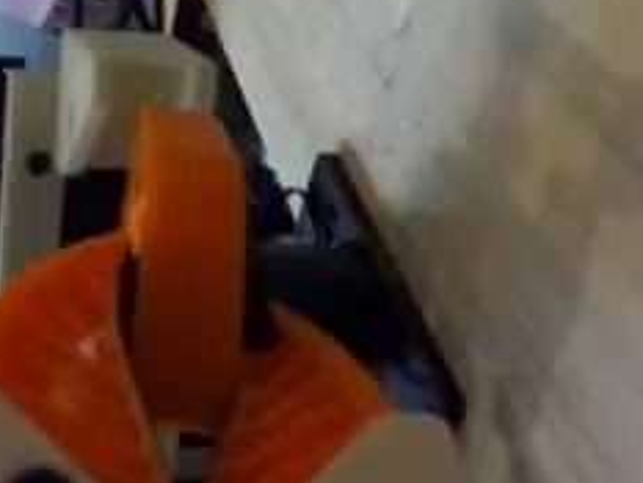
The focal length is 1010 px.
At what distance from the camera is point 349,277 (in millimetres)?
485

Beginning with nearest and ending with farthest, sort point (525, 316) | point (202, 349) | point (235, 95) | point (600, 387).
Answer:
point (202, 349) < point (600, 387) < point (525, 316) < point (235, 95)

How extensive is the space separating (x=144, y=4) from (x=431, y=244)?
1.178 meters

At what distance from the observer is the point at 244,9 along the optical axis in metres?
0.764

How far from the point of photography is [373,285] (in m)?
0.486

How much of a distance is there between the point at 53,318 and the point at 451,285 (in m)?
0.292

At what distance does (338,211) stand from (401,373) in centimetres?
11.8

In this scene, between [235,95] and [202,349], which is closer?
[202,349]

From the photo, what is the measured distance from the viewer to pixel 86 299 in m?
0.172

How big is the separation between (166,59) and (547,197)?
0.567 feet

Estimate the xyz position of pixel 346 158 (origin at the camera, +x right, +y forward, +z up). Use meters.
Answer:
(0.012, 0.558, 0.045)

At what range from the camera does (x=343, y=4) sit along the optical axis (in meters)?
0.572

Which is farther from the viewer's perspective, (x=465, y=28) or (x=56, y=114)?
(x=465, y=28)

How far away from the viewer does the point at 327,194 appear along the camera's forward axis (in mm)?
556

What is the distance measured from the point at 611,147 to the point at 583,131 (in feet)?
0.056

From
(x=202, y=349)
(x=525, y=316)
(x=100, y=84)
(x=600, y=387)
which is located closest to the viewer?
(x=202, y=349)

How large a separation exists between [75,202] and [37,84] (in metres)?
0.038

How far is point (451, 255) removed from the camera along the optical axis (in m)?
0.444

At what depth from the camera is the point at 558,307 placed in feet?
1.207

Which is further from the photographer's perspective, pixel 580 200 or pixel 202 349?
pixel 580 200

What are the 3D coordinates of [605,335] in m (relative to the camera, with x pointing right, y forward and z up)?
(0.090, 0.342, -0.030)

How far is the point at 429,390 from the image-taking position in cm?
43.3

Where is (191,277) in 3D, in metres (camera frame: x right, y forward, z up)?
(-0.023, 0.180, -0.006)
